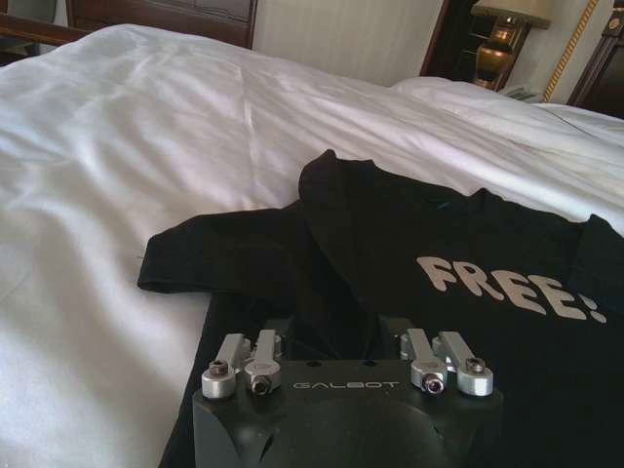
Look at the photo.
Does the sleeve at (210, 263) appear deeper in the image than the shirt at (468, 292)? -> No
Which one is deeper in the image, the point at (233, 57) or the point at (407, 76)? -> The point at (407, 76)
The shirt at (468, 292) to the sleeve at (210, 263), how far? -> About 0.209 metres
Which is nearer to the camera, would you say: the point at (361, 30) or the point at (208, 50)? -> The point at (208, 50)
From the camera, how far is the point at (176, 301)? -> About 0.222 metres
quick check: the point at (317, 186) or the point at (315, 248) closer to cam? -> The point at (315, 248)
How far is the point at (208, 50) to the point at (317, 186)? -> About 0.959 metres
